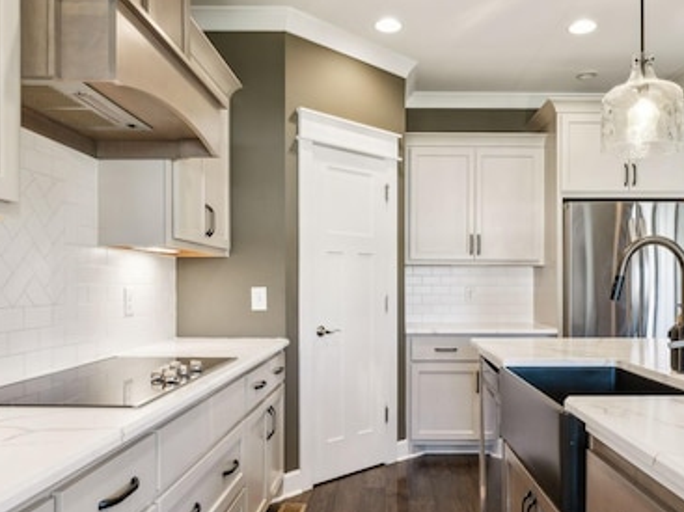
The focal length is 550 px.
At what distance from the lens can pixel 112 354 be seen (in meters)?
2.39

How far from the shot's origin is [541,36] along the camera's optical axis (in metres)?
3.36

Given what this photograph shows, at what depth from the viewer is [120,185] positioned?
2.35 m

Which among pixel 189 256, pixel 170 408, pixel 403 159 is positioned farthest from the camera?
pixel 403 159

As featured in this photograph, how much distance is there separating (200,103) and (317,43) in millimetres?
1525

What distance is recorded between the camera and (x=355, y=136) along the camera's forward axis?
11.2ft

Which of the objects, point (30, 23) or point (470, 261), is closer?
point (30, 23)

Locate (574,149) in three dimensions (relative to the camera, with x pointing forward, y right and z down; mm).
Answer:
(3674, 1592, -716)

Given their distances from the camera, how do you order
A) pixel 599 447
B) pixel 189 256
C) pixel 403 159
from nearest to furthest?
1. pixel 599 447
2. pixel 189 256
3. pixel 403 159

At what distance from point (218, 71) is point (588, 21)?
6.87 ft

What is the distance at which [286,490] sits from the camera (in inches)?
117

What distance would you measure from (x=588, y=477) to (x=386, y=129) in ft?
9.23

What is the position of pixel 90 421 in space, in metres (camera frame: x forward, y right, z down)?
(1.21, -0.53, 0.36)

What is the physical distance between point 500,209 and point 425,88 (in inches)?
43.2

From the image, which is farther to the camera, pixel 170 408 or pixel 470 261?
pixel 470 261

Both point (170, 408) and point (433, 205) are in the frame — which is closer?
point (170, 408)

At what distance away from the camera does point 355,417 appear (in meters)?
3.32

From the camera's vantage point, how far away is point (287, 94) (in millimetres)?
3164

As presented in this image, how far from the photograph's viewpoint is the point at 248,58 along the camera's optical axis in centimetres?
319

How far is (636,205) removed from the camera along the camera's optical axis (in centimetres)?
350

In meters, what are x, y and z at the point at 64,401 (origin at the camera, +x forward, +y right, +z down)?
(1.45, -0.70, 0.37)

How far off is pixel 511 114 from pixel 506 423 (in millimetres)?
3060

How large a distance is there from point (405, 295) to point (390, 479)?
134cm
